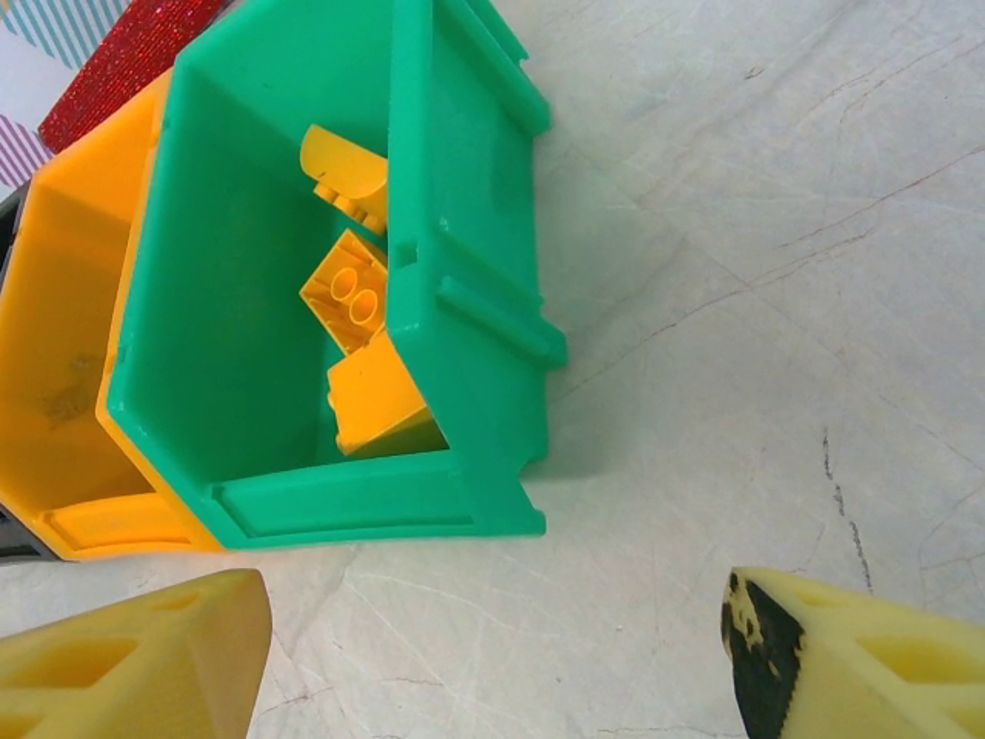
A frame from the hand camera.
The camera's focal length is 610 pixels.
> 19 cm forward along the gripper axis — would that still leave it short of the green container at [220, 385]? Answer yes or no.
no
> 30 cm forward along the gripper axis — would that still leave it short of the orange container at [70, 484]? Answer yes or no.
no
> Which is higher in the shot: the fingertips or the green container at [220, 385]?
the green container at [220, 385]
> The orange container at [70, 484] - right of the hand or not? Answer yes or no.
no
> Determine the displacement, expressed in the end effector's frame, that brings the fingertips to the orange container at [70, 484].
left 19 cm / down 9 cm / forward 15 cm
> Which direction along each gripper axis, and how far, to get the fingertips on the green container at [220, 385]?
left 9 cm / down 2 cm / forward 11 cm
